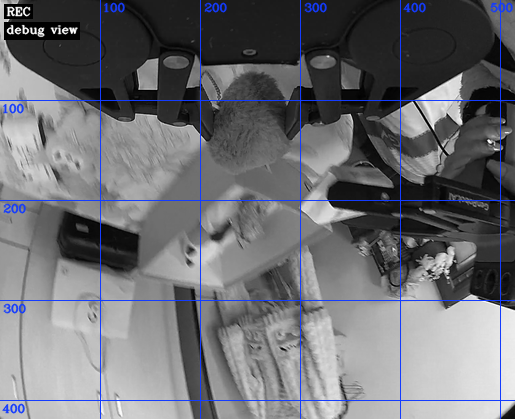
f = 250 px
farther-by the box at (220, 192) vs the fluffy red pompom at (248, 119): 148 millimetres
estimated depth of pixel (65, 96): 212 millimetres
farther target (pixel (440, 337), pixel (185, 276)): Pixel (440, 337)
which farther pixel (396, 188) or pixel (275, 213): Pixel (275, 213)
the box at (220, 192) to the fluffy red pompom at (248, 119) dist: 154 millimetres
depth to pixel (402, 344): 1143 millimetres
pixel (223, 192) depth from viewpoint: 265 millimetres
